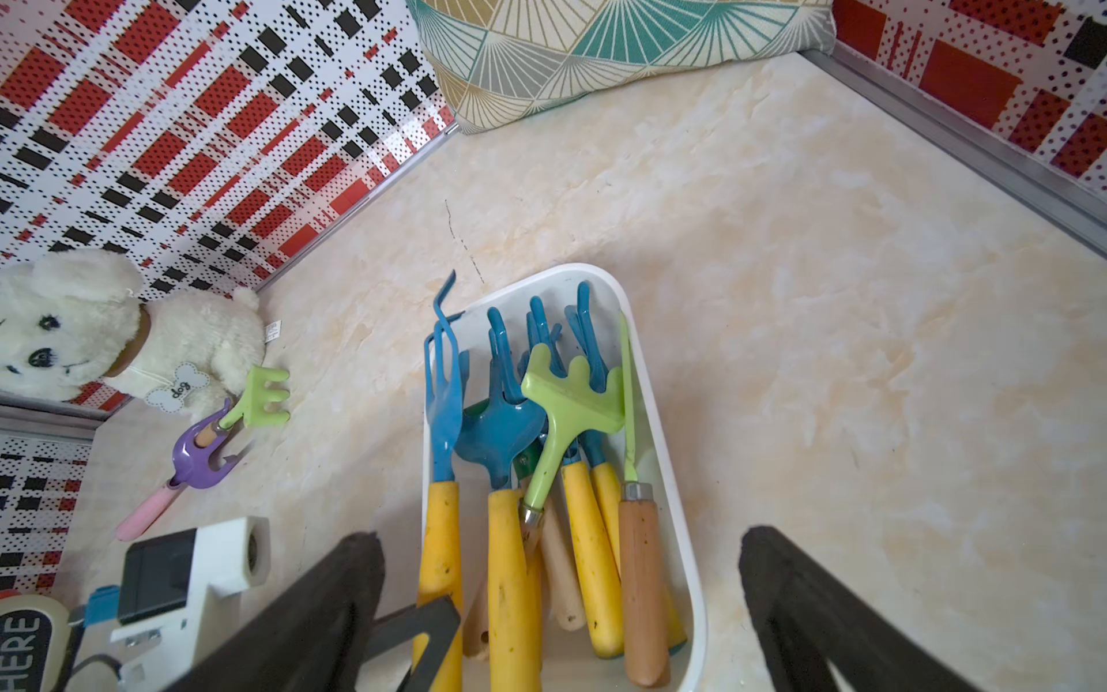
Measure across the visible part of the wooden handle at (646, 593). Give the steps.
True size ~ 2.2 cm
Edge pixels: (622, 595), (664, 592)
Size in pixels = sqrt((664 - 622)**2 + (595 - 592)**2) = 42 px
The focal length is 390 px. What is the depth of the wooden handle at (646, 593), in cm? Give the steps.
Distance from the camera = focal length * true size / size in pixels = 390 * 2.2 / 42 = 20.4 cm
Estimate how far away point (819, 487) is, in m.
0.227
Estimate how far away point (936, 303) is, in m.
0.236
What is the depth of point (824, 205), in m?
0.285
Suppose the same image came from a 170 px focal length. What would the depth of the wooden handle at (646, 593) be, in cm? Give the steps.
Distance from the camera = focal length * true size / size in pixels = 170 * 2.2 / 42 = 8.9 cm
